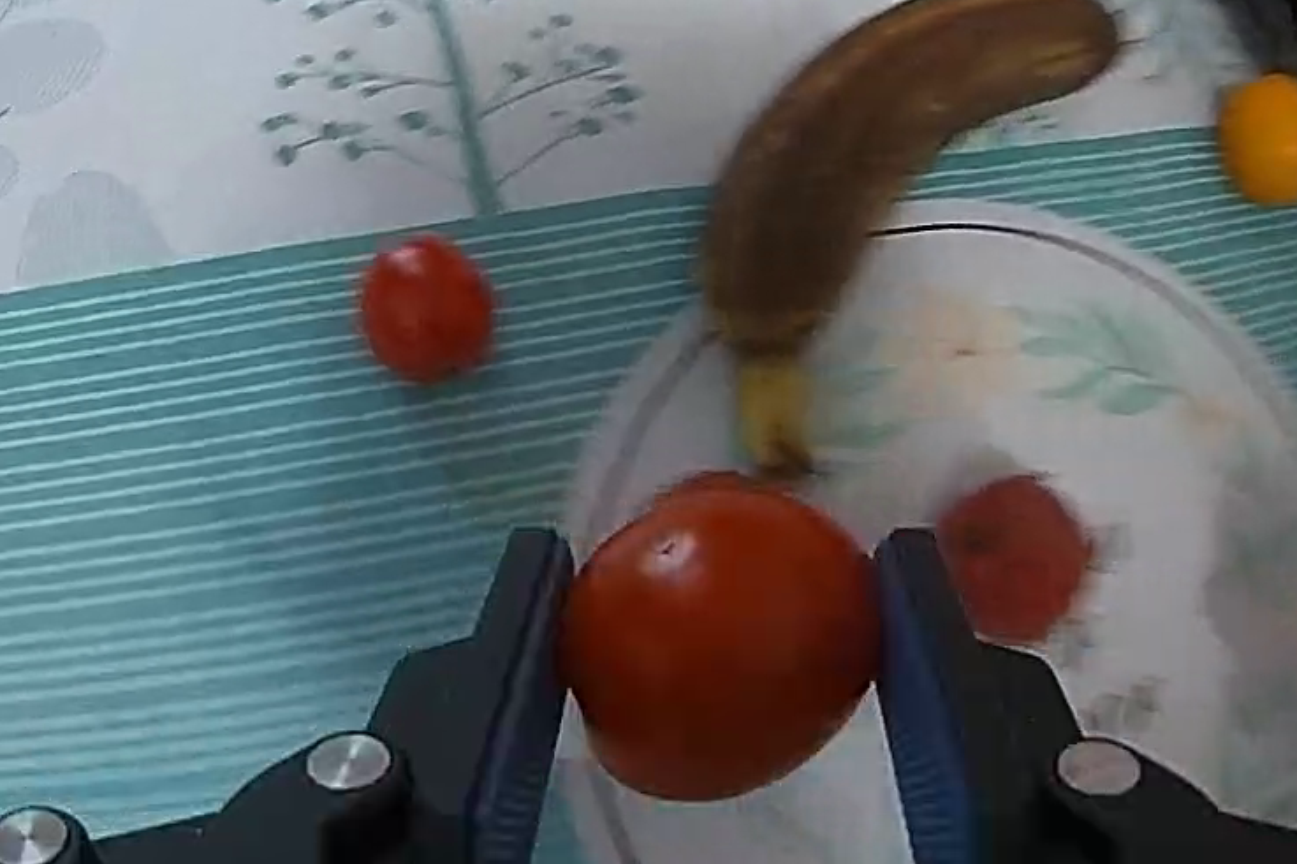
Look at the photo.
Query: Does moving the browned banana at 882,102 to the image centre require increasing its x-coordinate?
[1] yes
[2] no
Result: 2
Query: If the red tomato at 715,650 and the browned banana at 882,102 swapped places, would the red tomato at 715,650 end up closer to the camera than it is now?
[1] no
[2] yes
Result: 1
